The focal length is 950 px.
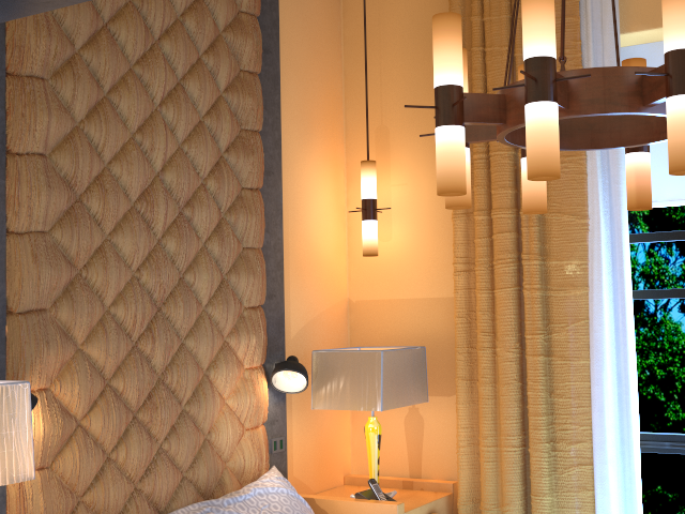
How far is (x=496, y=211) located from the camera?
4.85 m

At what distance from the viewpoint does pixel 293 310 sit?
5119 millimetres

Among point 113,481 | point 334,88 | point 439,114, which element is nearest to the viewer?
point 439,114

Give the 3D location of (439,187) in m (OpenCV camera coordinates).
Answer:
(0.28, -0.20, 2.75)

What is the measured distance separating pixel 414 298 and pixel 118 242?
1933mm

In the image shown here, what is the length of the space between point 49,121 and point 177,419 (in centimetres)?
140

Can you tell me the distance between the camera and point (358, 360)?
4725mm

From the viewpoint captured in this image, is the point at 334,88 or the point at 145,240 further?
the point at 334,88

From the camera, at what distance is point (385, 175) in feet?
18.0

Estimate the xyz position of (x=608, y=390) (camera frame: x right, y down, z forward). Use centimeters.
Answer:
(131, 65, 458)

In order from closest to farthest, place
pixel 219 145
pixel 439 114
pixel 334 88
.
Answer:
pixel 439 114, pixel 219 145, pixel 334 88

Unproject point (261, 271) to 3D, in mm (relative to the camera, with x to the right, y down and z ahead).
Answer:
(-397, 72, 4733)

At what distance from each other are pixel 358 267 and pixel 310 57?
1.23 meters

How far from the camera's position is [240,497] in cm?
431

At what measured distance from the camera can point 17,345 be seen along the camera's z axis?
3.53 metres

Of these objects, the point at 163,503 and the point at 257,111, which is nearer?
the point at 163,503

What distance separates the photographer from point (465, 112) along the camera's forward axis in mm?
2781

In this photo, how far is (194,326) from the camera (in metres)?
4.35

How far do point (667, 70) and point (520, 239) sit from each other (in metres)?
2.49

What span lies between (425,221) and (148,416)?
6.58ft

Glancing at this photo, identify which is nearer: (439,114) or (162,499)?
(439,114)

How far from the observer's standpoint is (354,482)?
5405 millimetres

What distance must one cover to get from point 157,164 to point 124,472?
1.31 m
